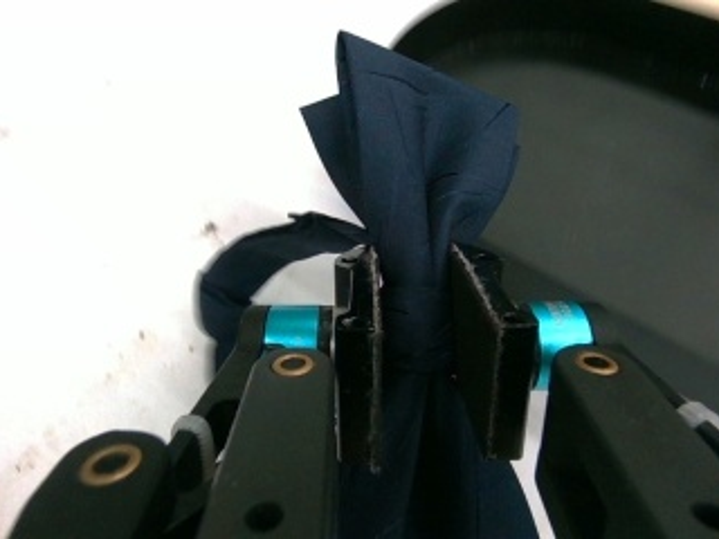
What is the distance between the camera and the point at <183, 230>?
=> 20.0 centimetres.
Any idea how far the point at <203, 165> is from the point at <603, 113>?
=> 18.1 centimetres.
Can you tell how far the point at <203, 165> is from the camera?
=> 21.6 centimetres.
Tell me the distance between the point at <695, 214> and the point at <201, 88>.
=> 22.7 centimetres.
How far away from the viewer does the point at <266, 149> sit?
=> 21.9 centimetres.
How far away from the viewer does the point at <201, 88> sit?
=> 24.1 centimetres.
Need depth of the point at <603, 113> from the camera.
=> 22.0 centimetres.
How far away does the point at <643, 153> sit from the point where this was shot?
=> 20.7 centimetres.
